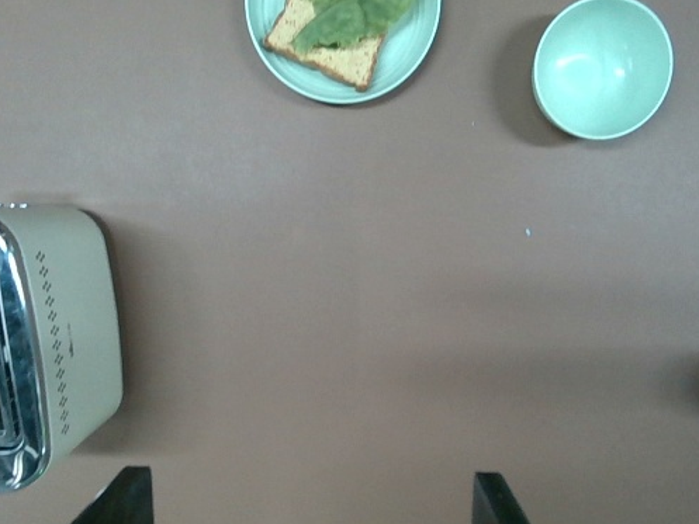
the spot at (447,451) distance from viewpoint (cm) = 63.3
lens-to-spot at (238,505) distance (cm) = 64.3
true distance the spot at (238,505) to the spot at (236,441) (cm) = 8.2
